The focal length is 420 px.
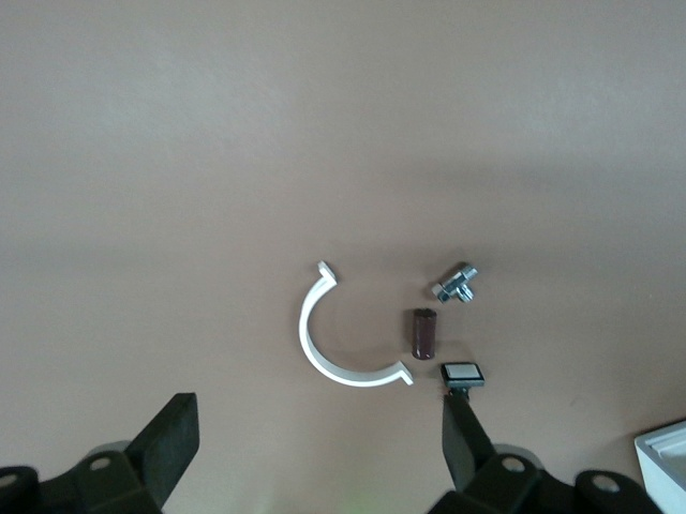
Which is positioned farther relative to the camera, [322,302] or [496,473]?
[322,302]

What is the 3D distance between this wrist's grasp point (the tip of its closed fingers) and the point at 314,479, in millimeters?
523

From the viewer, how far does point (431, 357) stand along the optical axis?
535mm

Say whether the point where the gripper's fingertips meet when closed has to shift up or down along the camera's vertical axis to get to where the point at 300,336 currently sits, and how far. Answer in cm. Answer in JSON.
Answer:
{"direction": "down", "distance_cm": 3.3}

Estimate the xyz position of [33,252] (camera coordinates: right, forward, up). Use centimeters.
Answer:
(-38.3, 50.4, 1.2)

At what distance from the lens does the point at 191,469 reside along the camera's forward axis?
1.991ft

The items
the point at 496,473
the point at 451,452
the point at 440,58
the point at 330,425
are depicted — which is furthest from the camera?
the point at 330,425

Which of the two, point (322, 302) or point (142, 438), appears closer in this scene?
point (142, 438)

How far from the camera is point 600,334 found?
21.93 inches

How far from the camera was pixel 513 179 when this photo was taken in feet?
1.616

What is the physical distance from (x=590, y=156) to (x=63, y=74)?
0.601 meters

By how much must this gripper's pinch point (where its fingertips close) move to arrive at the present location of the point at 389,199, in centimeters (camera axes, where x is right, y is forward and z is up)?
(6.2, 33.2, 13.6)

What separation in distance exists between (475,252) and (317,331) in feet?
0.739

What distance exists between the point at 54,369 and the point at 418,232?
1.690 ft

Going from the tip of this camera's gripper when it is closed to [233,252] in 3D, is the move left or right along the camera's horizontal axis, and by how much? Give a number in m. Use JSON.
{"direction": "left", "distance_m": 0.129}

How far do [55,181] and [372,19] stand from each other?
0.405 m

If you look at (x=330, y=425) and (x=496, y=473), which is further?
(x=330, y=425)

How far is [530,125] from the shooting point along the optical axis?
0.475 m

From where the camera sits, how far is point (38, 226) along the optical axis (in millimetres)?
495

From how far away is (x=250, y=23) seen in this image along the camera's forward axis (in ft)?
1.433

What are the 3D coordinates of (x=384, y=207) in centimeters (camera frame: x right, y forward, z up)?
(4.5, 49.9, 6.5)

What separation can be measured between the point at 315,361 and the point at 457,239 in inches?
9.32

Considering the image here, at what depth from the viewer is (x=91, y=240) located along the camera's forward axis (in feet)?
1.646

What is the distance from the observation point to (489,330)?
0.549 metres

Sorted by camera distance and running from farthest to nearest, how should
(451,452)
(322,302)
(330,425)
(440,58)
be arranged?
(330,425), (322,302), (440,58), (451,452)

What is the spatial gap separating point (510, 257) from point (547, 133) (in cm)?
15.2

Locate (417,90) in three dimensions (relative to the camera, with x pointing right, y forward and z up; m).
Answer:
(0.079, 0.461, 0.191)
